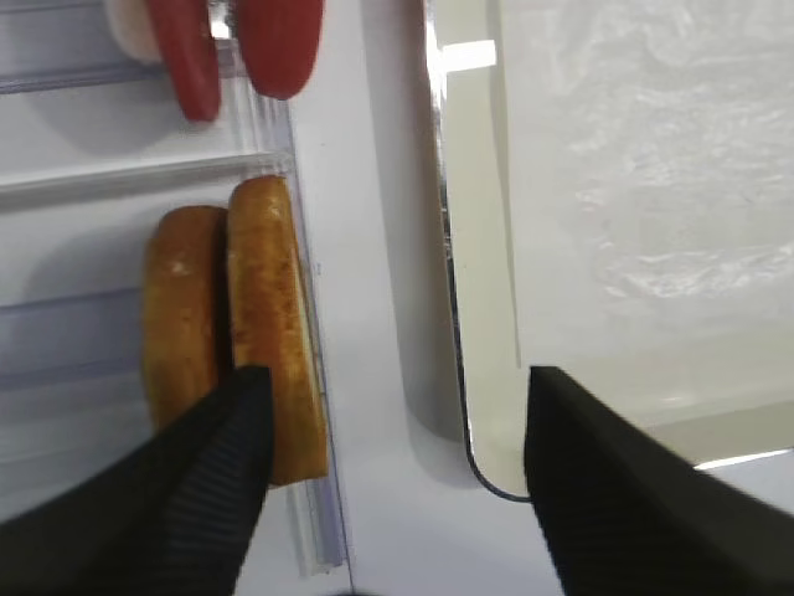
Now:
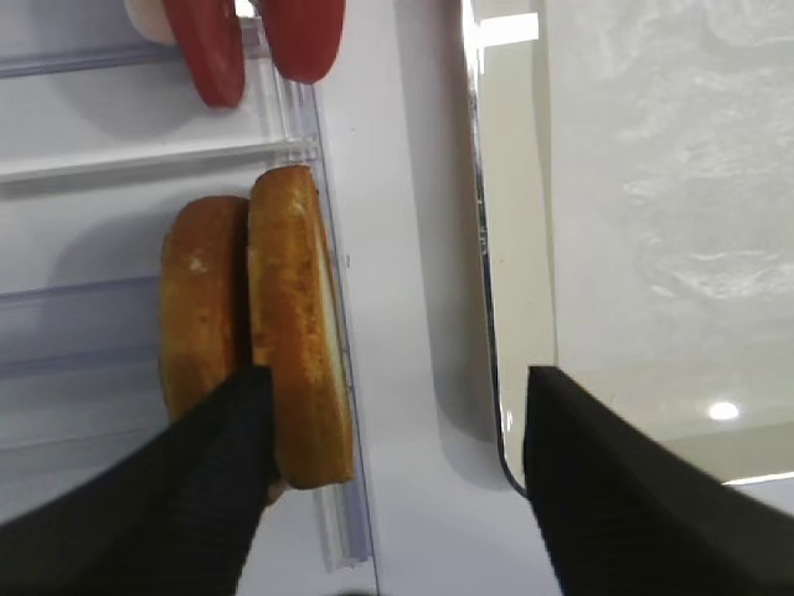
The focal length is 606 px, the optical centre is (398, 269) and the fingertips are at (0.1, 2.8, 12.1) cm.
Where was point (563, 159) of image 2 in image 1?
[521, 170]
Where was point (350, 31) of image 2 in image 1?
[324, 51]
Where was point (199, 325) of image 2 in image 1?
[181, 326]
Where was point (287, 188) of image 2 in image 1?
[264, 195]
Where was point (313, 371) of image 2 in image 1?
[291, 365]
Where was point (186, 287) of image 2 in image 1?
[169, 289]
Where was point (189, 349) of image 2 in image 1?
[171, 349]
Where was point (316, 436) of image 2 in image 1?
[293, 428]
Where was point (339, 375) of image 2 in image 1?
[313, 375]
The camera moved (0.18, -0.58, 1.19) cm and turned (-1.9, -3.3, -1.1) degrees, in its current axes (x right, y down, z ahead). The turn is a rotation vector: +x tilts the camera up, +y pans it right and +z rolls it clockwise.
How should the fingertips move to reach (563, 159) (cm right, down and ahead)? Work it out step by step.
In image 1: (521, 170)
Lens distortion: small
With the camera's turn undone = (521, 170) rotated by (1.9, 3.3, 1.1) degrees = (561, 151)
Disparity in y = 151 − 159 = -8 px, too small to triangulate
Depth by eye ≈ 24.2 cm
Right of the camera = (x − centre x) × depth ÷ focal length = (563 − 398) × 24.2 ÷ 606 = 6.6 cm
Down from the camera = (y − centre y) × depth ÷ focal length = (159 − 269) × 24.2 ÷ 606 = -4.4 cm
From the fingertips = (right, down, depth) − fingertips = (6.6, -4.4, 24.2) − (0.1, 2.8, 12.1) = (6.5, -7.2, 12.1) cm
Between the fingers? no
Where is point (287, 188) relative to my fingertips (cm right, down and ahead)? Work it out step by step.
In image 1: (264, 195)
Lens distortion: small
With the camera's turn undone = (264, 195) rotated by (1.9, 3.3, 1.1) degrees = (301, 173)
Disparity in y = 173 − 188 = -15 px
Pixels from centre = 173 − 269 = -96 px
Depth = (focal length × move down − pixels from centre × move ahead) ÷ disparity = (606 × (-0.58) − (-96) × 1.19) ÷ (-15) = (-351.48 − (-114.24)) ÷ (-15) = -237.24 ÷ (-15) = 15.8 cm
Right of the camera = (x − centre x) × depth ÷ focal length = (287 − 398) × 15.8 ÷ 606 = -2.9 cm
Down from the camera = (y − centre y) × depth ÷ focal length = (188 − 269) × 15.8 ÷ 606 = -2.1 cm
From the fingertips = (right, down, depth) − fingertips = (-2.9, -2.1, 15.8) − (0.1, 2.8, 12.1) = (-3.0, -4.9, 3.7) cm
Between the fingers? no
